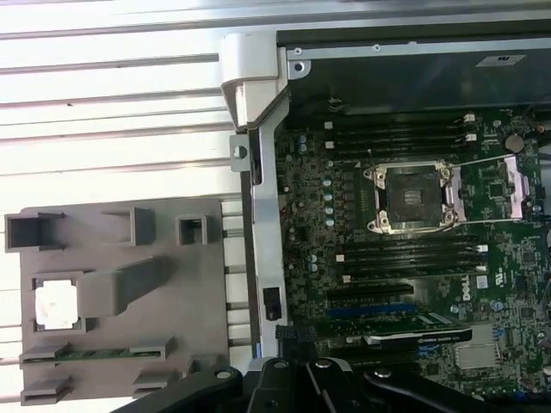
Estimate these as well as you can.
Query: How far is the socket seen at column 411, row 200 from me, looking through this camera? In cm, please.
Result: 35.9 cm
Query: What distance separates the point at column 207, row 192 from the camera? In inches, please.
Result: 14.7 in
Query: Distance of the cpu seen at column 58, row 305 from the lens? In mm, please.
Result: 345 mm
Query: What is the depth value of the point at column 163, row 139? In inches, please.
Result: 14.8 in
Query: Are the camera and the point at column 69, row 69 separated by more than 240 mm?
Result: yes
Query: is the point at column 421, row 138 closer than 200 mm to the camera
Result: no
